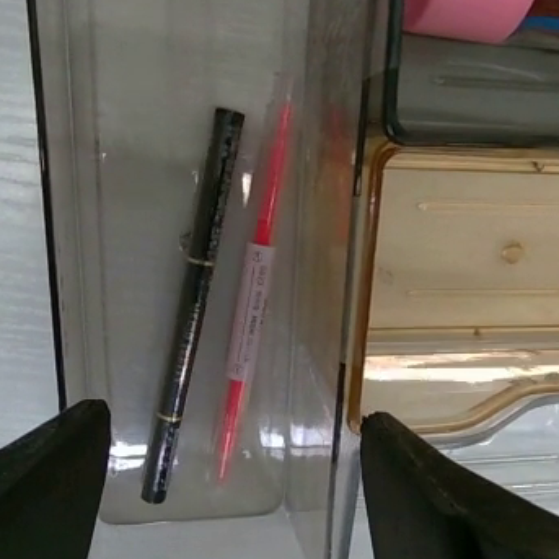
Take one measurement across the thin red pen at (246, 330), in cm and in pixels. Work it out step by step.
Actual span ≈ 14.3 cm
Edges: (221, 481), (287, 96)
Apparent span = √((287 − 221)² + (481 − 96)²) = 391 px
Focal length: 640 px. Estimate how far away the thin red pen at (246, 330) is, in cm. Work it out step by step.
Depth = focal length × actual span / apparent span = 640 × 14.3 / 391 = 23.4 cm
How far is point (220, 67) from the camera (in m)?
0.201
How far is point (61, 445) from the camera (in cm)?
11.5
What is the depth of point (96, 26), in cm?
19.1
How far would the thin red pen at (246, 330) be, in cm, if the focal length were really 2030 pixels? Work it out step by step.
Depth = focal length × actual span / apparent span = 2030 × 14.3 / 391 = 74.2 cm
